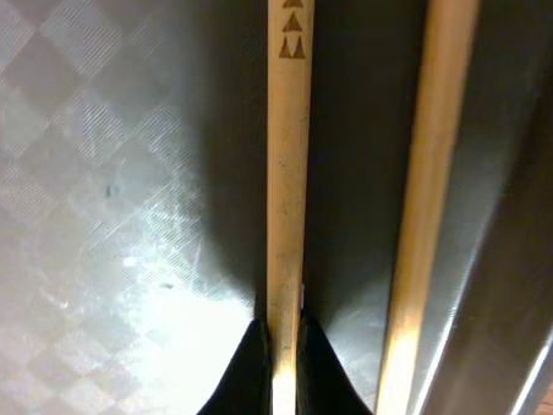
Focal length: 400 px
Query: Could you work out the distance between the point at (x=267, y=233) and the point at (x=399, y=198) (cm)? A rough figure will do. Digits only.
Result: 3
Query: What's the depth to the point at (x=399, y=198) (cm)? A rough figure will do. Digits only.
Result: 8
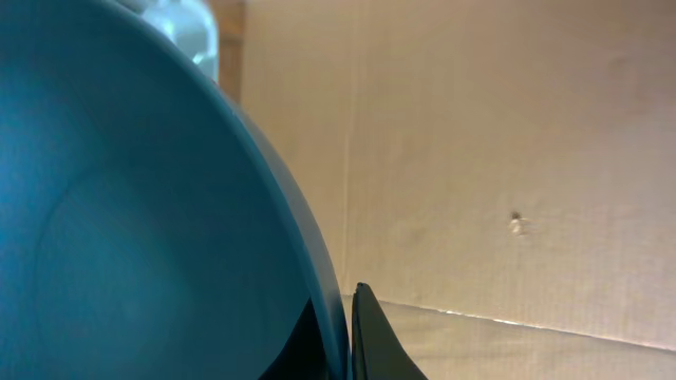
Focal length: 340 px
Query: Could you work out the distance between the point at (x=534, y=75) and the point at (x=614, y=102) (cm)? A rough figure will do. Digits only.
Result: 8
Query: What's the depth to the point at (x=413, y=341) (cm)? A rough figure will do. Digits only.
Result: 41
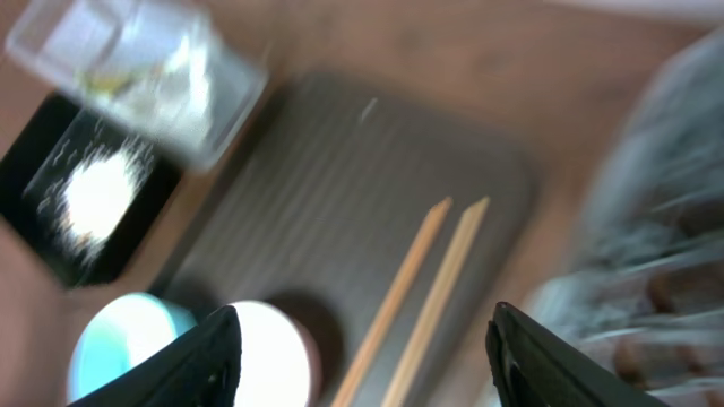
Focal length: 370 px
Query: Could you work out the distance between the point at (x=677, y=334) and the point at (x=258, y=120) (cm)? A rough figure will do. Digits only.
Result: 42
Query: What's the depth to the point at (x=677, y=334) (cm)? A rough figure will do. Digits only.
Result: 25
